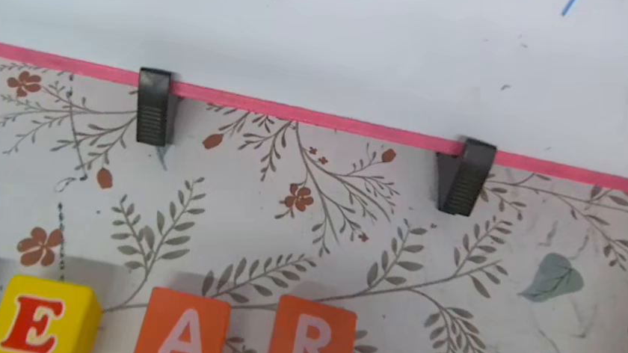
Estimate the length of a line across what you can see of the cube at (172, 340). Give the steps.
True size ≈ 2.9 cm
Edge pixels: (139, 333), (221, 351)
Apparent size = √((221 - 139)² + (351 - 333)²) = 84 px
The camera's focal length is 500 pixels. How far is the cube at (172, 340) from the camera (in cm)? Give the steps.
Distance = focal length × true size / apparent size = 500 × 2.9 / 84 = 17.3 cm
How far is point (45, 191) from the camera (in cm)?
21.5
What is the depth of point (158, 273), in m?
0.204
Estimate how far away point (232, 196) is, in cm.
22.4
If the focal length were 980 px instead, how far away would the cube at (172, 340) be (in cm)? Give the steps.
Distance = focal length × true size / apparent size = 980 × 2.9 / 84 = 33.8 cm
